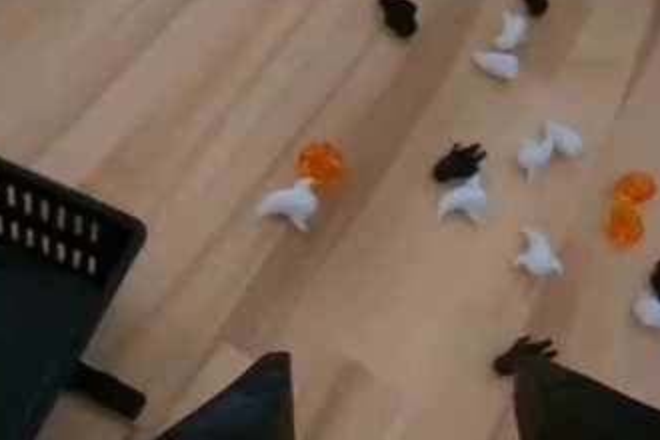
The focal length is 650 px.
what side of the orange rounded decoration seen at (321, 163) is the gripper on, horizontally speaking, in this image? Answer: right
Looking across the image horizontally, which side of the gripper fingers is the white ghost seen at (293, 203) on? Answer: left
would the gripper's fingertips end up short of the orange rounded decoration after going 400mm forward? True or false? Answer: False
